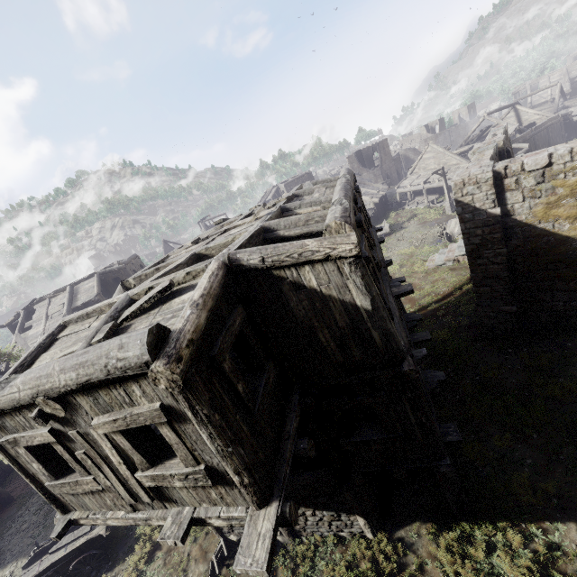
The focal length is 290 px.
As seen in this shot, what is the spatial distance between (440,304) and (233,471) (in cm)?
1705

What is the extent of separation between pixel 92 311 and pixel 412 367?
669 cm

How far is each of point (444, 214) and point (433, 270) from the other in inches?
478

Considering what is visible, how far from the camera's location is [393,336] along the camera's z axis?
5273 mm

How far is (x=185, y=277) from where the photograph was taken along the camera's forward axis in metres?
5.41

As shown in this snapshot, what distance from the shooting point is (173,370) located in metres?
3.34

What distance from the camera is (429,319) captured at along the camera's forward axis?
16.8 m

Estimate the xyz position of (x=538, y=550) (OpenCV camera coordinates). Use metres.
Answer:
(5.25, 5.49, 6.05)

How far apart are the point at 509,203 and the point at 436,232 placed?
1801cm

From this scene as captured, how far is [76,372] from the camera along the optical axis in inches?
149

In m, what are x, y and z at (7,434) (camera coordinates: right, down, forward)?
(-4.83, 2.50, 4.96)

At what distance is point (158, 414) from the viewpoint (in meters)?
3.71

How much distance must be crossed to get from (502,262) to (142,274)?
42.8ft

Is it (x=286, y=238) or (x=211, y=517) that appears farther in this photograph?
(x=286, y=238)

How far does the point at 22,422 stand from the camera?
4715 millimetres

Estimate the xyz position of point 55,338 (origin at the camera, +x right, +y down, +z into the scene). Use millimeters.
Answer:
(-5140, 1104, 6363)

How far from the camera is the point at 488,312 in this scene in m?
12.7

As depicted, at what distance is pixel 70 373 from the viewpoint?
3.82 metres

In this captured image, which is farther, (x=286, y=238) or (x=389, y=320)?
(x=286, y=238)

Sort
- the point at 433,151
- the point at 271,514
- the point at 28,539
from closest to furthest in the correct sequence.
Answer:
the point at 271,514 < the point at 28,539 < the point at 433,151

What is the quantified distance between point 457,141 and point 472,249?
84178 mm

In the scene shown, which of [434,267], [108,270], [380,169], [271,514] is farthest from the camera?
[380,169]

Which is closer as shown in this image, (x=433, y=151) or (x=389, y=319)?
(x=389, y=319)
